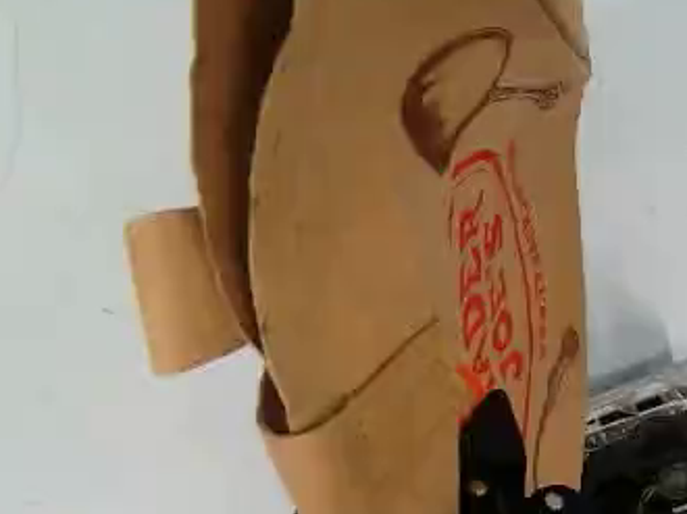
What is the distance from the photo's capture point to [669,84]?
494 millimetres

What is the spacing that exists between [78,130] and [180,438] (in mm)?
434

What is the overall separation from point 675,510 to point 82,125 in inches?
32.55

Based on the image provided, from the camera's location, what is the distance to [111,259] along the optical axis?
2.287 feet

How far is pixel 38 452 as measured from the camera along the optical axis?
0.827 m

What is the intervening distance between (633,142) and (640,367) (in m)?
0.299

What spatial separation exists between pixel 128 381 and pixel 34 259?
0.197 meters

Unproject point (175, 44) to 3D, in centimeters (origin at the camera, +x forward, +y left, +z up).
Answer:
(59.8, 17.4, 22.6)

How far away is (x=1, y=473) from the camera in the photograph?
0.856 meters

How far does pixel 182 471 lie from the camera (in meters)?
0.795

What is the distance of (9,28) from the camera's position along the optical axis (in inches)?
24.61

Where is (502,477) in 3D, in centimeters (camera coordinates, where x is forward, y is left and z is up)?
(12.9, -4.4, -6.2)

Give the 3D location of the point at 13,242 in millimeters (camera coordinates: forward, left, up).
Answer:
(712, 404, 14)

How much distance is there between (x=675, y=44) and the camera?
0.482 meters

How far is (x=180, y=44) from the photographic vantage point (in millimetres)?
600

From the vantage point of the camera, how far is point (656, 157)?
0.516m
